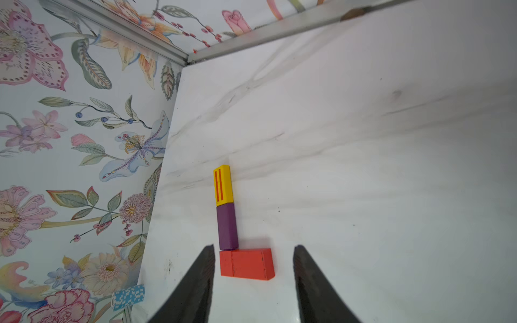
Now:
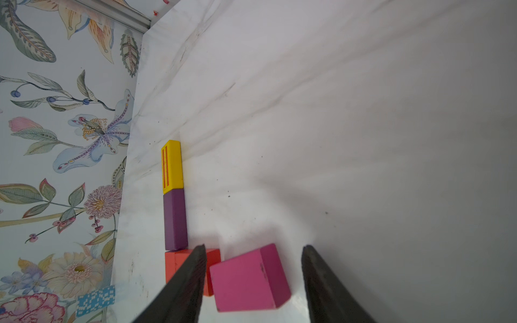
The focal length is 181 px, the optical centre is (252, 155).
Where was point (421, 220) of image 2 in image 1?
[406, 230]
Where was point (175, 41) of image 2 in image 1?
[223, 85]
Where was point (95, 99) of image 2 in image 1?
[138, 119]
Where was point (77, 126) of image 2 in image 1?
[121, 142]
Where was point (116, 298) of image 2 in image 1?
[145, 296]
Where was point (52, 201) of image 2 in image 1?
[95, 206]
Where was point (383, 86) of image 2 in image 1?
[387, 158]
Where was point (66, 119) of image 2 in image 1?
[113, 135]
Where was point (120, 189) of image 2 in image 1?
[150, 197]
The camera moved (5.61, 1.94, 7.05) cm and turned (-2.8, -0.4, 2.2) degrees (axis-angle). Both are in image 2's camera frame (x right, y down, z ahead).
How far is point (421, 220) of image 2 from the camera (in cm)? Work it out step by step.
Same point in image 1: (406, 230)
Lens distortion: small
Corrected for the turn = (406, 230) rotated by (2.8, 0.4, -2.2) degrees = (408, 214)
Parallax in x = 408 − 421 = -13 px
Pixels from centre = 408 − 252 = 156 px
Depth = (focal length × move right − pixels from centre × move ahead) ÷ parallax = (181 × 5.61 − 156 × 7.05) ÷ (-13) = (1015.41 − 1099.8) ÷ (-13) = -84.39 ÷ (-13) = 6.5 cm
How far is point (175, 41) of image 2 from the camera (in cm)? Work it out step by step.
Same point in image 1: (223, 85)
Lens distortion: small, but non-square pixels can throw off triangulation
Estimated depth ≈ 26.8 cm
